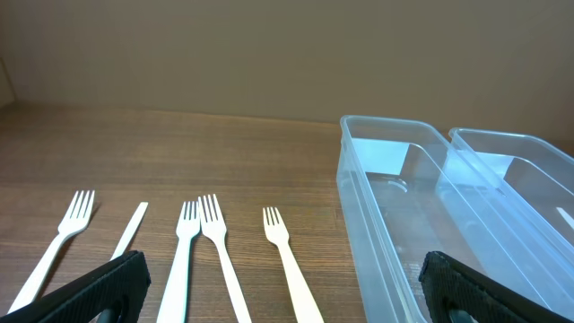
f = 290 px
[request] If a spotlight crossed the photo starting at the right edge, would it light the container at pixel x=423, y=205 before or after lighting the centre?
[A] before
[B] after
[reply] [A]
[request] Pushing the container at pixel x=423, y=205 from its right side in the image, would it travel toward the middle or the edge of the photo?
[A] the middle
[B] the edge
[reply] [A]
